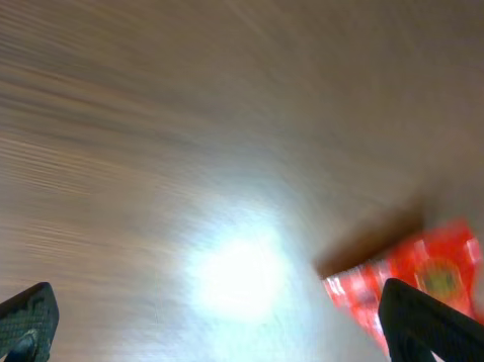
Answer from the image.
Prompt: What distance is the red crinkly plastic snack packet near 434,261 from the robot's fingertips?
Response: About 22.4 centimetres

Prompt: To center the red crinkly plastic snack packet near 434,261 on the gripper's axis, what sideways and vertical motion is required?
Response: Right by 16.3 centimetres / down by 9.0 centimetres

